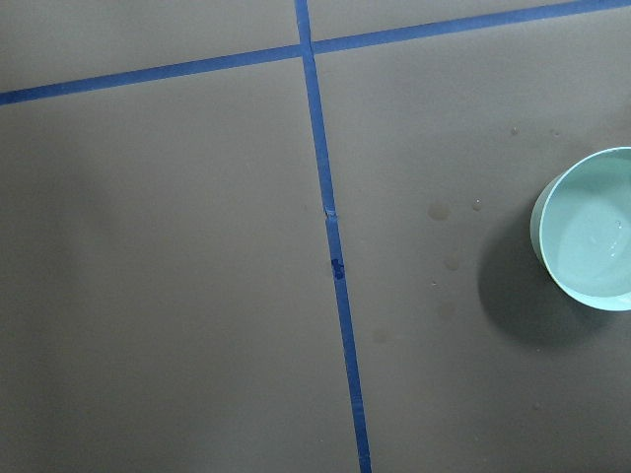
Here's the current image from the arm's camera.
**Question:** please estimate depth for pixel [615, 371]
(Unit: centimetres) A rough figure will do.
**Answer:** 38

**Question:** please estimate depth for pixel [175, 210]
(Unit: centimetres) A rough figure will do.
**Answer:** 38

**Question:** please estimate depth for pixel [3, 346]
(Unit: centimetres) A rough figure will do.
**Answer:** 39

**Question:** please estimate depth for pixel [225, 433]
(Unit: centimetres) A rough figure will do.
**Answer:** 39

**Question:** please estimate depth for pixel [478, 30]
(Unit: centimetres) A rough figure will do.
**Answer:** 36

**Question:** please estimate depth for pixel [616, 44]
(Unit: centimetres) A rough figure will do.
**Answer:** 36

